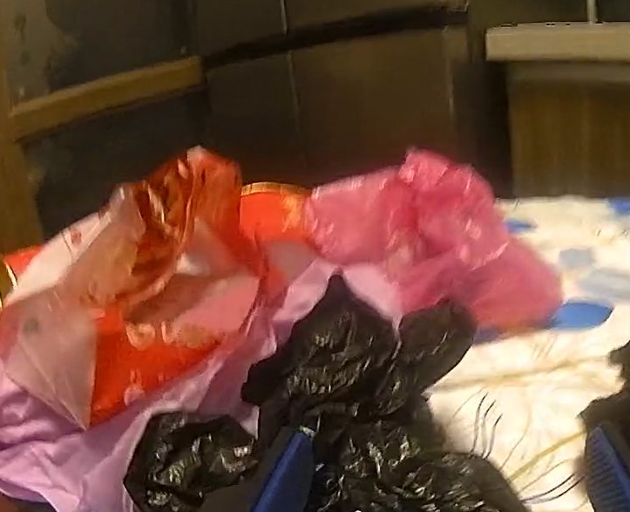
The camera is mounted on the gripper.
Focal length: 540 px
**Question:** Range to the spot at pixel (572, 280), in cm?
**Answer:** 28.4 centimeters

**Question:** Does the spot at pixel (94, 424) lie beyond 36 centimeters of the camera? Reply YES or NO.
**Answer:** NO

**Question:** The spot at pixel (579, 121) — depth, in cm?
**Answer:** 78.8 centimeters

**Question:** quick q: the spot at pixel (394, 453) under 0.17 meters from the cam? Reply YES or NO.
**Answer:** YES

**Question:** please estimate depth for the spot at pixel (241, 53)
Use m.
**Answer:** 1.137 meters

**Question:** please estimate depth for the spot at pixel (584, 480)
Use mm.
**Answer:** 148 millimeters

